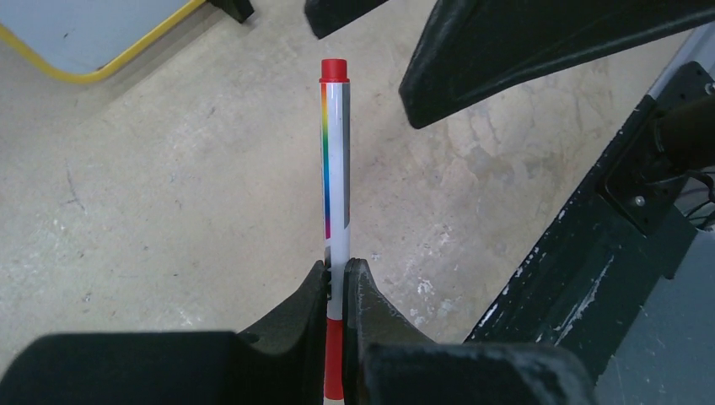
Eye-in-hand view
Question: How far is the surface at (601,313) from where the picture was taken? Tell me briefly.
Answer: Its depth is about 12.2 inches.

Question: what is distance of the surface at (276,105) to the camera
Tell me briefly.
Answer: Its depth is about 10.7 inches.

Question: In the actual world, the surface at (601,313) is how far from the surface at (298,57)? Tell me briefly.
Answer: ~13.1 inches

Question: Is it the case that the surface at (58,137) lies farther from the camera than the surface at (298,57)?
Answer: no

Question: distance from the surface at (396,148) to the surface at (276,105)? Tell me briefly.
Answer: About 3.9 inches, straight-line.

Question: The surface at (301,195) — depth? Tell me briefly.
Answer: Looks like 10.5 inches.

